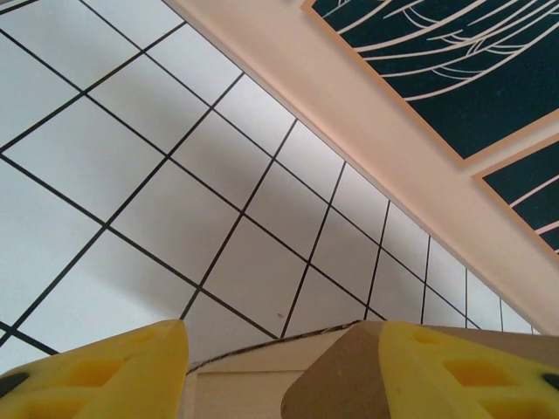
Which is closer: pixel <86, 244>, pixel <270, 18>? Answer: Pixel <86, 244>
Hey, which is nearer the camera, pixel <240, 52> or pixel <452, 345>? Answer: Pixel <452, 345>
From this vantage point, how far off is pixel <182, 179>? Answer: Around 0.361 m
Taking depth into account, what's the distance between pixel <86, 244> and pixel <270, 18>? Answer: Around 0.369 m
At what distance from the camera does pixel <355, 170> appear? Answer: Around 0.540 m
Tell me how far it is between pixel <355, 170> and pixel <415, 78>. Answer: Around 0.155 m
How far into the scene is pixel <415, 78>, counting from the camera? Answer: Around 0.454 m
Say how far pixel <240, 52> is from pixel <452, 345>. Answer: Around 0.511 m
